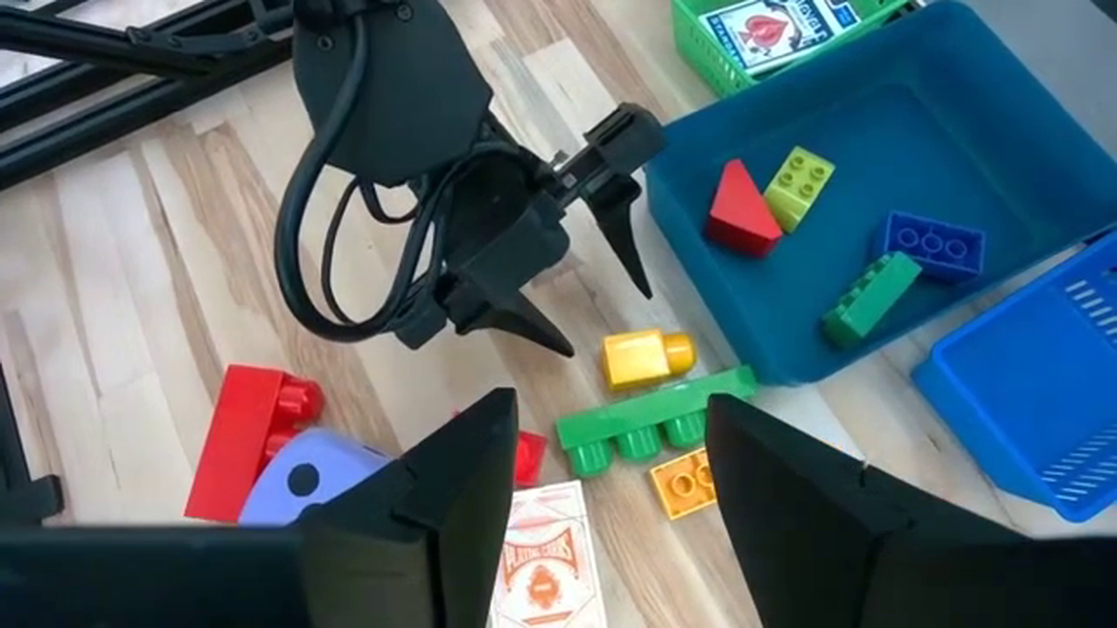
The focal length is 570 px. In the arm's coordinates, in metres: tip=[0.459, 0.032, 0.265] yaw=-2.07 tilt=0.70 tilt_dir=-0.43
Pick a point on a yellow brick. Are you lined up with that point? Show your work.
Yellow brick: pixel (646, 356)
Going straight down, the gripper lands at: (598, 484)
Gap right in the picture ≈ 0.031 m
Gap up in the picture ≈ 0.076 m
Picture right, in the arm's axes = (cos(yaw), sin(yaw)) = (cos(-2.07), sin(-2.07)) = (-0.479, -0.878)
Picture up, in the arm's axes = (-sin(yaw), cos(yaw)) = (0.878, -0.479)
Move = gap right * picture right + gap up * picture up = 0.031 * (-0.479, -0.878) + 0.076 * (0.878, -0.479) = (0.052, -0.064) m
Goal = tip + move = (0.459, 0.032) + (0.052, -0.064) = (0.511, -0.032) m
Distance to move = sqrt(0.052^2 + (-0.064)^2) = 0.082 m
Lined up (within 0.02 m)? 0.082 >= 0.02, so no
